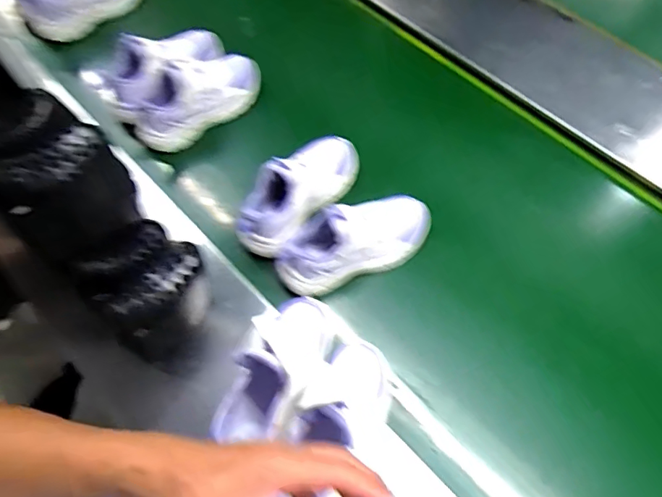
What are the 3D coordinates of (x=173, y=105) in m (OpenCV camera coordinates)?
(-0.257, -0.233, 0.809)

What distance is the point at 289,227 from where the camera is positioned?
729 mm

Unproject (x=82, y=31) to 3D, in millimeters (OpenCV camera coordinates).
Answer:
(-491, -429, 988)

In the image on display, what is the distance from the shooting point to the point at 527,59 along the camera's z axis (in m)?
0.982

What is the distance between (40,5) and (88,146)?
21.60 inches

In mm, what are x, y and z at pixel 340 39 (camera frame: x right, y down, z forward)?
(23, -487, 1139)

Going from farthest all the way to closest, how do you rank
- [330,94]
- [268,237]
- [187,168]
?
[330,94], [187,168], [268,237]

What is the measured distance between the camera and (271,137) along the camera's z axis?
1.256m

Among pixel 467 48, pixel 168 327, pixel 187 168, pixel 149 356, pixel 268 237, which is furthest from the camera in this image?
pixel 467 48

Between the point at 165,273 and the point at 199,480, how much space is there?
29.5 centimetres

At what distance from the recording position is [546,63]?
0.963 meters

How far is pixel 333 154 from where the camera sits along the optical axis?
2.558ft

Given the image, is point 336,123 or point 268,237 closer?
point 268,237

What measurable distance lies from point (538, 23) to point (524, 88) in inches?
4.90

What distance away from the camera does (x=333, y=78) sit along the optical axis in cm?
121.6

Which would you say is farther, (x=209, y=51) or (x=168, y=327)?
(x=209, y=51)

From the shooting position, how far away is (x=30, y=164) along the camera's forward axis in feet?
1.758

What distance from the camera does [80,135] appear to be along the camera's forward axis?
1.882 feet

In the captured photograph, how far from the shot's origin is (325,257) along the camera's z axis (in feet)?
2.184

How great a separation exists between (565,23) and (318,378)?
0.823m

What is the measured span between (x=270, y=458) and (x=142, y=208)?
1.878ft

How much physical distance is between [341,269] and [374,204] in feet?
0.365

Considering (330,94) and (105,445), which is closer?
(105,445)
